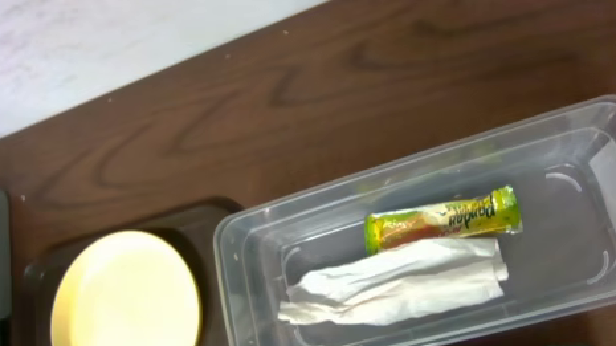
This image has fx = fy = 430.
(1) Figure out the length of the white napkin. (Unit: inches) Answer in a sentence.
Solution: The true length of the white napkin, not its pixel size, is 7.7 inches.
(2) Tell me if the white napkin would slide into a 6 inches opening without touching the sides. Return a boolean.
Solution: True
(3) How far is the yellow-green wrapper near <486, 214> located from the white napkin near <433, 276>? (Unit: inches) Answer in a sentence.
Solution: A straight line from the yellow-green wrapper near <486, 214> to the white napkin near <433, 276> would be 2.8 inches long.
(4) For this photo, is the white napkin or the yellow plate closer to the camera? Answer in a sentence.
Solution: Of the white napkin and the yellow plate, the one in front from the camera's view is the white napkin.
